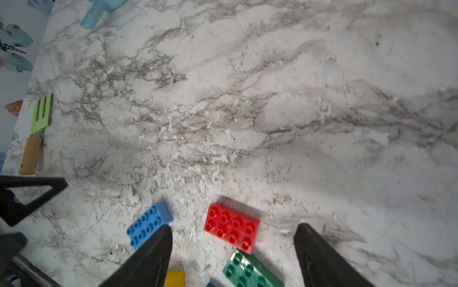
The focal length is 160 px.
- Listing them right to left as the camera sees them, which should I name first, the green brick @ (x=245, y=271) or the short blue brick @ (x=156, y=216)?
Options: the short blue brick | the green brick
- the green brick
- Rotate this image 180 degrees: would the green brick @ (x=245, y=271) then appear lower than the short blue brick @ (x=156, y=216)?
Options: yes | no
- no
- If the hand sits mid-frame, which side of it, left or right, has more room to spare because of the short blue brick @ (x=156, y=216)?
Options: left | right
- right
